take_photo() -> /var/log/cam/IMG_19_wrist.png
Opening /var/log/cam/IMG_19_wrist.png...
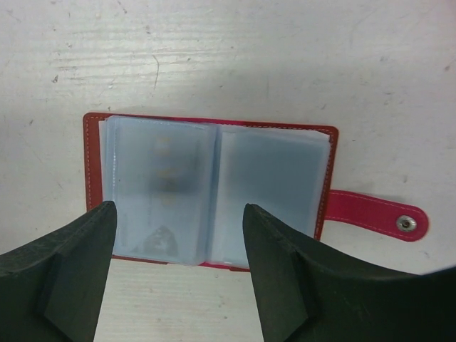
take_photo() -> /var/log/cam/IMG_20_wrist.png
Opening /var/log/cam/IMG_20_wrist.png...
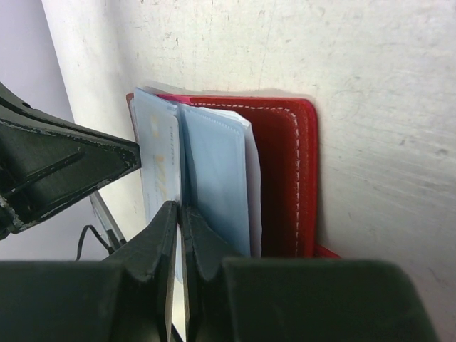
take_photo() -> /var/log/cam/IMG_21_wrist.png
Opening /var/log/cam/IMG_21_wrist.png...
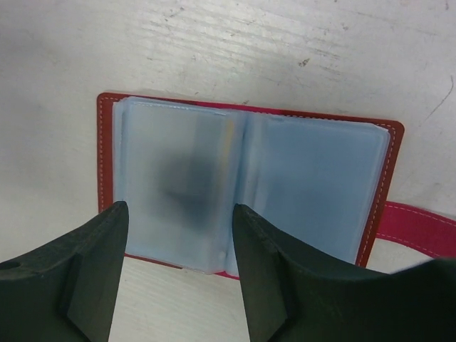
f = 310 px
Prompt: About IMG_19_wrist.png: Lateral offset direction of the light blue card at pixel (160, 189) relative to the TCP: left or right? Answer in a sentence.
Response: In the photo, the light blue card at pixel (160, 189) is found to the left of the gripper.

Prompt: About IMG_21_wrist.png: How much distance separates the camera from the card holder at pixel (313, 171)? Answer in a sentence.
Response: The estimated depth of the card holder at pixel (313, 171) from the camera is 158 millimetres.

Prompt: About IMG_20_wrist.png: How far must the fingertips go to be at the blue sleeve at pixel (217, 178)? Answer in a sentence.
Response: The Euclidean distance from the gripper fingertips to the blue sleeve at pixel (217, 178) is 43 millimetres.

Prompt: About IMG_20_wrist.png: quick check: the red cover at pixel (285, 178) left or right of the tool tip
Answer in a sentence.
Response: With respect to the fingers, the red cover at pixel (285, 178) is located on the right.

